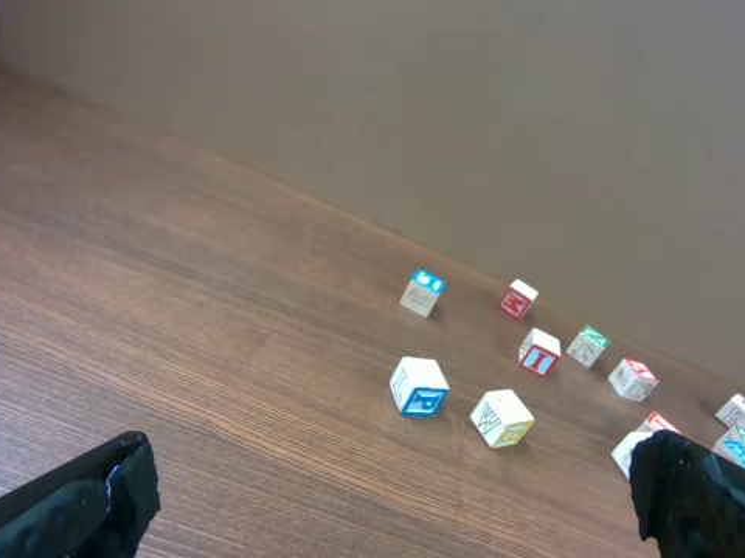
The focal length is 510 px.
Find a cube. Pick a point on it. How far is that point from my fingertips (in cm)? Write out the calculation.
Where the fingertips would meet: at (399, 458), depth ≈ 9.5 cm
Cube: at (500, 416), depth ≈ 36.7 cm
Ahead = object depth − fingertip depth = 36.7 − 9.5 = 27.2 cm
Right of the fingertips ≈ 7.1 cm
Down from the fingertips ≈ 6.5 cm
Straight-line distance = √(ahead² + right² + down²) = √(27.2² + 7.1² + 6.5²) = 28.9 cm
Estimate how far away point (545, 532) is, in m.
0.329
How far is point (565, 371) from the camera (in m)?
0.518
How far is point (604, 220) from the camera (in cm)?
59.2
